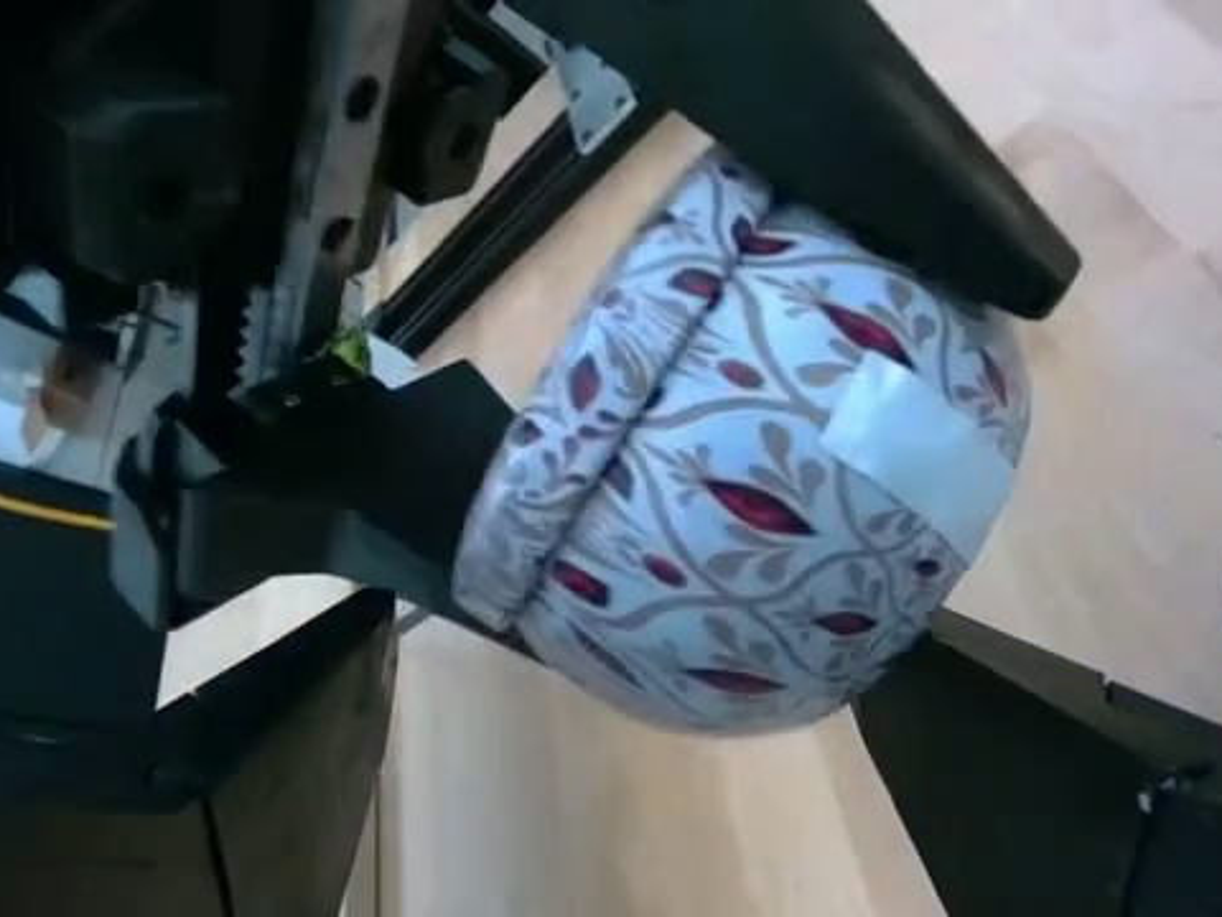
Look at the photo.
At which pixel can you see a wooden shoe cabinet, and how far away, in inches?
Not in this picture.
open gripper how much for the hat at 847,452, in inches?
Not in view.
